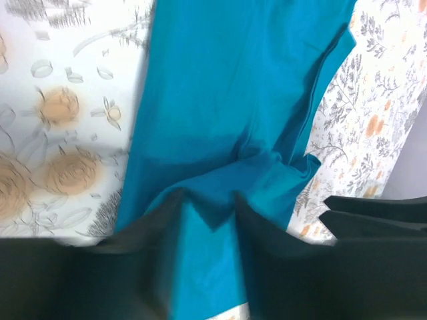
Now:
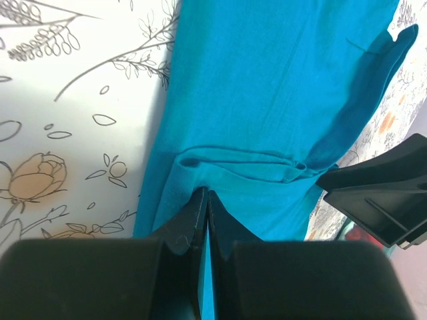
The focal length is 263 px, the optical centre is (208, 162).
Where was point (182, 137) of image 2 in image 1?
[161, 95]
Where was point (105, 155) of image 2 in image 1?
[104, 98]
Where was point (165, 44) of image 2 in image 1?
[147, 27]
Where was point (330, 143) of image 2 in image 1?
[300, 125]
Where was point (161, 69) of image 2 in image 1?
[145, 45]
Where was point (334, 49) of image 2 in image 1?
[290, 44]
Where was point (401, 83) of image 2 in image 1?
[382, 88]
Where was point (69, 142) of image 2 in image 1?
[81, 86]
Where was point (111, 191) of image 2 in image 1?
[109, 130]
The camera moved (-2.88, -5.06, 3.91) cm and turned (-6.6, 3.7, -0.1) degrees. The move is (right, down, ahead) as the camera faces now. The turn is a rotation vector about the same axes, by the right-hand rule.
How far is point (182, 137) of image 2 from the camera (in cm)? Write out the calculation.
Same point in image 1: (161, 95)
Lens distortion: small
Corrected for the turn = (161, 95) rotated by (6.6, -3.7, 0.1) degrees = (141, 60)
Parallax in y = 60 - 137 = -77 px
Pixels from centre = 60 - 162 = -102 px
Depth = (focal length × move down - pixels from centre × move ahead) / parallax = (263 × (-5.06) - (-102) × 3.91) / (-77) = (-1330.78 - (-398.82)) / (-77) = -931.96 / (-77) = 12.1 cm
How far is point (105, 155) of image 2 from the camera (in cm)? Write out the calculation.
Same point in image 1: (104, 98)
Lens distortion: small
Corrected for the turn = (104, 98) rotated by (6.6, -3.7, 0.1) degrees = (80, 62)
Parallax in y = 62 - 155 = -93 px
Pixels from centre = 62 - 162 = -100 px
Depth = (focal length × move down - pixels from centre × move ahead) / parallax = (263 × (-5.06) - (-100) × 3.91) / (-93) = (-1330.78 - (-391)) / (-93) = -939.78 / (-93) = 10.1 cm
